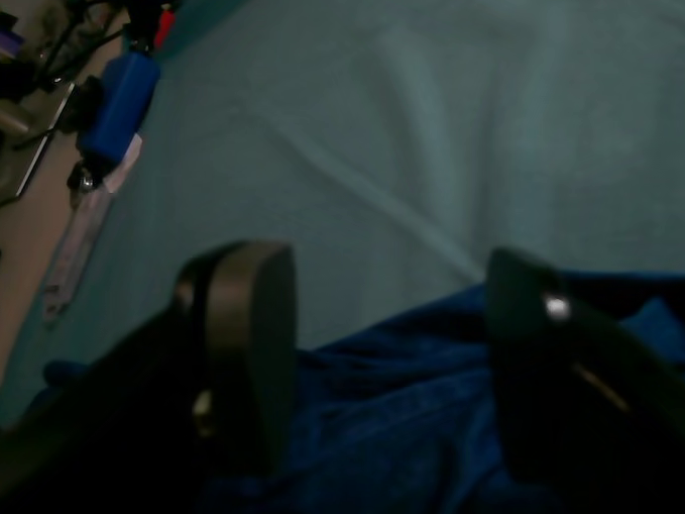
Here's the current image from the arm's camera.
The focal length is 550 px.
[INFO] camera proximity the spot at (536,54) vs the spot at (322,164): the spot at (536,54)
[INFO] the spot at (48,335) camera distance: 53.3 cm
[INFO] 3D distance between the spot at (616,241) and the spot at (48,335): 50.8 cm
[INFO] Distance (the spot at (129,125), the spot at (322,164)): 35.8 cm
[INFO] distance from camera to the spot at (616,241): 19.8 cm
